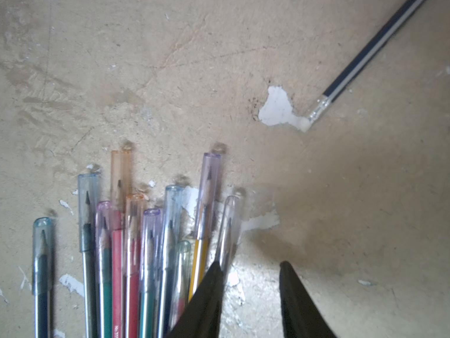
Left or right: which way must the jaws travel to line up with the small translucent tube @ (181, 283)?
Left.
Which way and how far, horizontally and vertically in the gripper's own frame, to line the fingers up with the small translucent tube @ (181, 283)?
Left by 4.2 centimetres, down by 2.7 centimetres.
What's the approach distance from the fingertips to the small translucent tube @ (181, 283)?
Roughly 1.3 centimetres.
